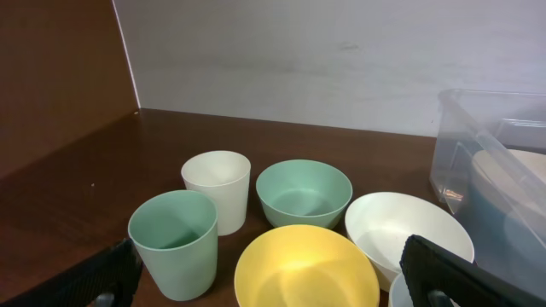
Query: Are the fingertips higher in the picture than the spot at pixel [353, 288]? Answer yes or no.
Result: yes
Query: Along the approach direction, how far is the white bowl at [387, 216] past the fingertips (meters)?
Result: 0.203 meters
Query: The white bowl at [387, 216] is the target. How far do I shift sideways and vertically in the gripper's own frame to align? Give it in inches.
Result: right by 5.5 inches, then down by 5.8 inches
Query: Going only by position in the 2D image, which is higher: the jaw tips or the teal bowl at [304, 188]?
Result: the teal bowl at [304, 188]
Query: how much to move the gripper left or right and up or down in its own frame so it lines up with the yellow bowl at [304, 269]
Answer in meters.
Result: right by 0.032 meters, then down by 0.161 meters
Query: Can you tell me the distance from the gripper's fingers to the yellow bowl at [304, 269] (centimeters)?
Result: 21.2 centimeters
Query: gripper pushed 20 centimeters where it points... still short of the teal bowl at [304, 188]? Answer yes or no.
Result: yes
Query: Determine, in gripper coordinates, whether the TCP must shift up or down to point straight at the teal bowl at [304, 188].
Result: down
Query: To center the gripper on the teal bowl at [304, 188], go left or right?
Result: right
